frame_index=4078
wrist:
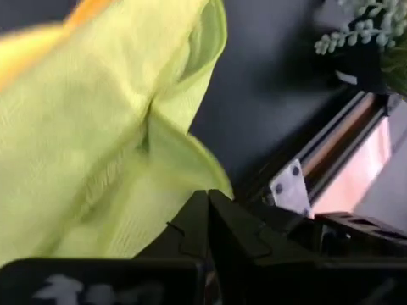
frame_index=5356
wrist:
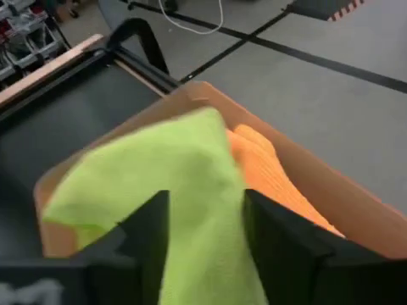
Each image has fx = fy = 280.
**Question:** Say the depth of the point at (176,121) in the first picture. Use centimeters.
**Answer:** about 18.9cm

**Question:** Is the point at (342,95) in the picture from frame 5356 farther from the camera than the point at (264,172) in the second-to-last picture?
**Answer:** yes

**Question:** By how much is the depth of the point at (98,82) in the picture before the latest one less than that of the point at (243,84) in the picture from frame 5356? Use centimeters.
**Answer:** 156.1cm

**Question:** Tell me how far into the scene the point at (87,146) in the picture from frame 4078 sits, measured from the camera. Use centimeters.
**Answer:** about 14.0cm

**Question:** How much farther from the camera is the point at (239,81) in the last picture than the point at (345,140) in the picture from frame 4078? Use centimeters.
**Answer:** 133.2cm

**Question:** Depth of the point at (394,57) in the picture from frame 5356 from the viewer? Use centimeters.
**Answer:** about 152.6cm

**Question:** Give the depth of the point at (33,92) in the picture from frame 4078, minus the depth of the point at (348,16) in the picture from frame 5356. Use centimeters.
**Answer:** -175.7cm

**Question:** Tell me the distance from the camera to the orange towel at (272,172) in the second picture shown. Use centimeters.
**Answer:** about 14.8cm

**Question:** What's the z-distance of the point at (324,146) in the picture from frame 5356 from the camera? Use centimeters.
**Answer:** about 127.3cm

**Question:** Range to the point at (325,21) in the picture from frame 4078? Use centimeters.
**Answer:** about 36.0cm

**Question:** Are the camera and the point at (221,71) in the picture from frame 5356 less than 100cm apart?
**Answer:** no

